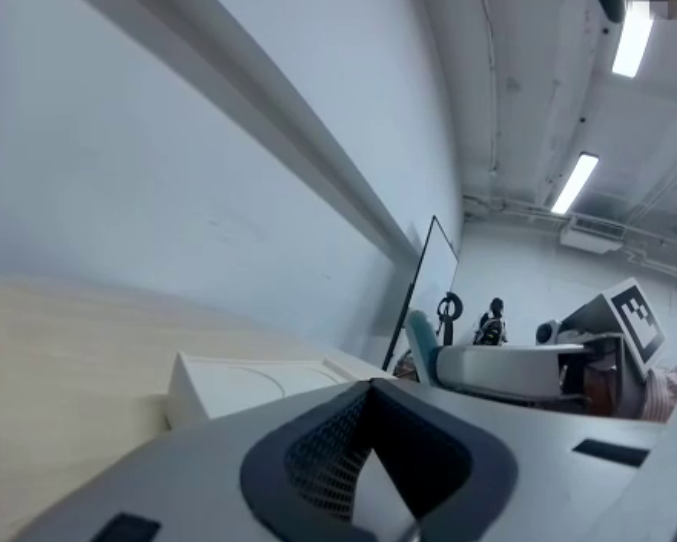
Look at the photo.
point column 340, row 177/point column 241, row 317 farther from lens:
point column 340, row 177
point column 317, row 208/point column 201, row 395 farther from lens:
point column 317, row 208
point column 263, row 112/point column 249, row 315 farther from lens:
point column 249, row 315
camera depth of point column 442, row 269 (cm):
198.3
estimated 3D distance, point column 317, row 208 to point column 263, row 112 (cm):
46.3
